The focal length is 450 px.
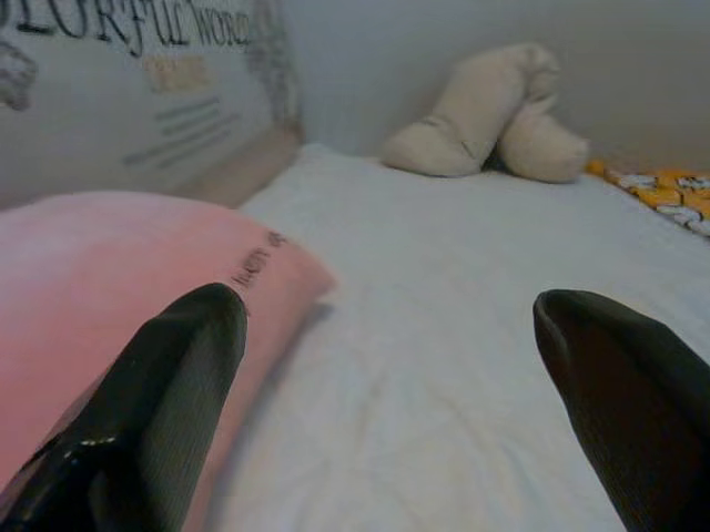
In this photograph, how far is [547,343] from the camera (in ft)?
0.330

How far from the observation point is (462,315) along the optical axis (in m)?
0.482

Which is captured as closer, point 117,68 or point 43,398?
point 43,398

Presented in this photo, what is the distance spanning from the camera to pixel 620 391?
7.3cm

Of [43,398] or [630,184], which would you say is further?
[630,184]

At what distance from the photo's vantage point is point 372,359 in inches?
15.74

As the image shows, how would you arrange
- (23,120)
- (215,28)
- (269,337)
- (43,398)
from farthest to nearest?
1. (215,28)
2. (23,120)
3. (269,337)
4. (43,398)

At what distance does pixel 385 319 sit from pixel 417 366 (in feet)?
0.252

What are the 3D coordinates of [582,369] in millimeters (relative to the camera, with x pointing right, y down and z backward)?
(43, 20, -85)

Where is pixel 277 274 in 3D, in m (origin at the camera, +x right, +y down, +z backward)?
(-0.059, 0.008, -0.349)

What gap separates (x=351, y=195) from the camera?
0.840m

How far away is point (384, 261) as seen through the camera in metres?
0.591

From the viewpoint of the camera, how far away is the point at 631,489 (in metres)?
0.071

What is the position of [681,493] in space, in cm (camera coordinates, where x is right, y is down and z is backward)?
(4.4, 3.1, -6.2)

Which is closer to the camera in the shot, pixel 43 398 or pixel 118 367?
pixel 118 367

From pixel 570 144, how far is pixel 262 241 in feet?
2.886

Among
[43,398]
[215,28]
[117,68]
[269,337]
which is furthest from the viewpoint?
[215,28]

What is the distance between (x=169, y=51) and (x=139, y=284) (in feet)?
1.597

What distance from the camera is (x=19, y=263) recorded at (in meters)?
0.247

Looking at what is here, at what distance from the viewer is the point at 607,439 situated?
7.7cm

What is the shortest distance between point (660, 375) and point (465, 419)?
29.6cm

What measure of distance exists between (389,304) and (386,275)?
0.221 ft
